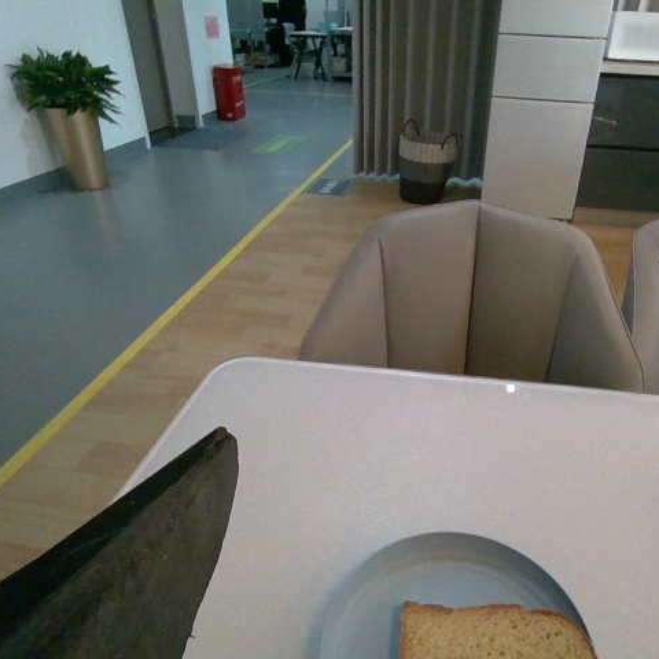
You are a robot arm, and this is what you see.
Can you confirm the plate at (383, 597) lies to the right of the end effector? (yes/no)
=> No.
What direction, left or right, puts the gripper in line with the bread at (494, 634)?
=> That's right.
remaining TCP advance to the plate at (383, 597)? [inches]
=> Looks like 8.0 inches.
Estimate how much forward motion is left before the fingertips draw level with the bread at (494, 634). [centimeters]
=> Estimated 15.7 centimeters.
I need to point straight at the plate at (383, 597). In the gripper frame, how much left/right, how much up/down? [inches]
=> The sideways and vertical offset from the gripper's axis to the plate at (383, 597) is 1.2 inches to the left and 13.4 inches down.
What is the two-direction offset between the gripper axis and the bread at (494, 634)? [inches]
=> The gripper should go 2.1 inches to the right and 12.5 inches down.
